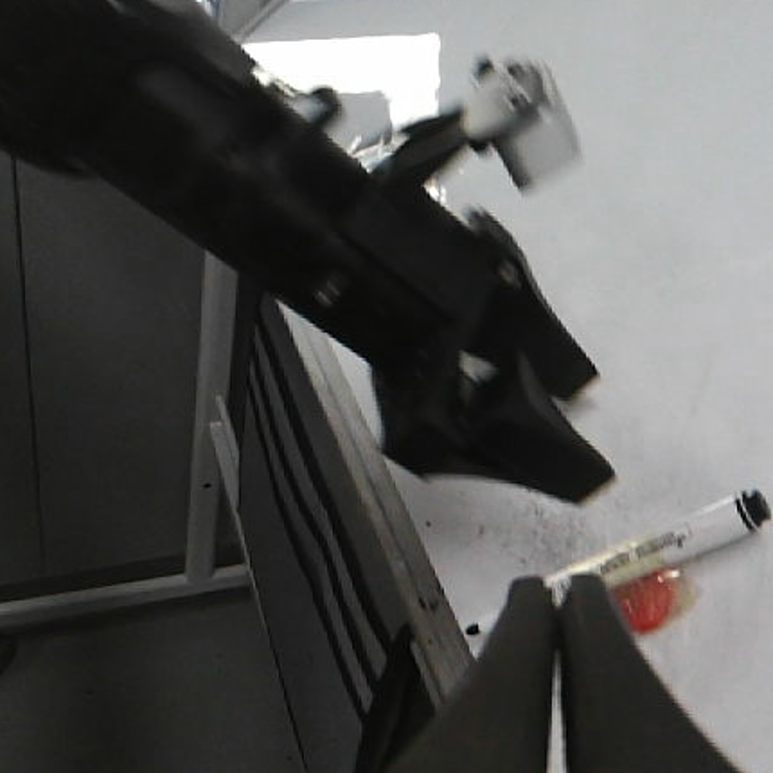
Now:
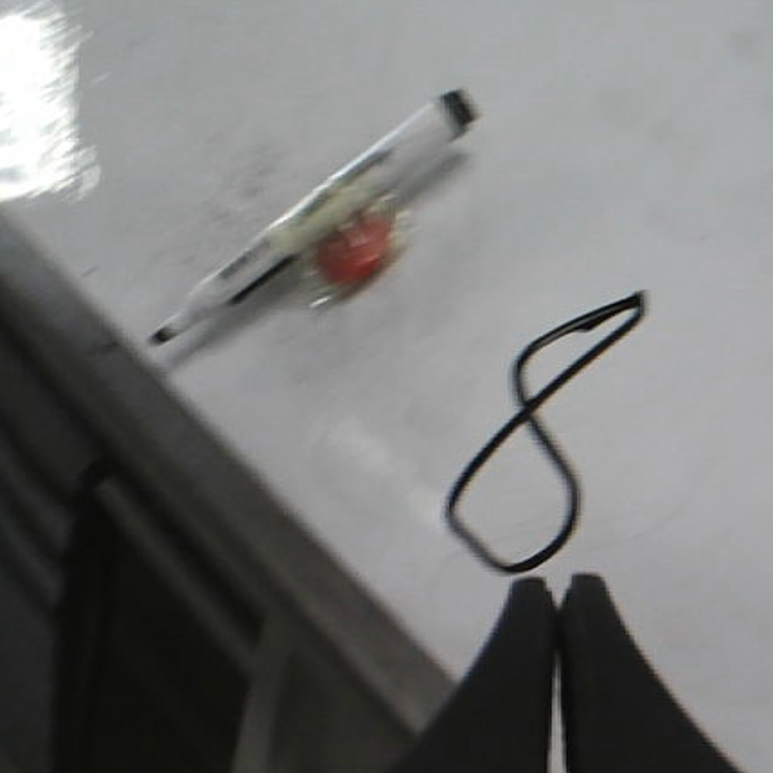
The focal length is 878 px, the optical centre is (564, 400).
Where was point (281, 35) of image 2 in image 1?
[612, 346]
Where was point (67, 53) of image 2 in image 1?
hidden
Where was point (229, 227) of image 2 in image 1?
[540, 531]
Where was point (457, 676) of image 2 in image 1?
out of view
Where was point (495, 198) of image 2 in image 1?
out of view
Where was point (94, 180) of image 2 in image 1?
hidden
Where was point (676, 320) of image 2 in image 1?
out of view
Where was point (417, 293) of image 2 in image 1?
[691, 668]
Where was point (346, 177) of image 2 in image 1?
[643, 548]
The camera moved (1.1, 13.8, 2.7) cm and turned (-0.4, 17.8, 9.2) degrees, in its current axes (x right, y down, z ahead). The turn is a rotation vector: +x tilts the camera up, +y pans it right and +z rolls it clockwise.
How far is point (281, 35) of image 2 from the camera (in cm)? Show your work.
Match in image 1: (612, 346)
Lens distortion: small
Corrected for the turn = (612, 346) rotated by (0.4, -17.8, -9.2) degrees = (325, 353)
Disparity in y = 353 - 35 = 318 px
Pixels from centre = 353 - 400 = -47 px
Depth = (focal length * move down - pixels from centre * move ahead) / disparity = (878 * 13.8 - (-47) * 2.7) / 318 = (12116.4 - (-126.9)) / 318 = 12243.3 / 318 = 38.5 cm
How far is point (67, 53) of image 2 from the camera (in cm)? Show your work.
Match in image 1: hidden, so can't triangulate
Depth by eye: about 43.4 cm
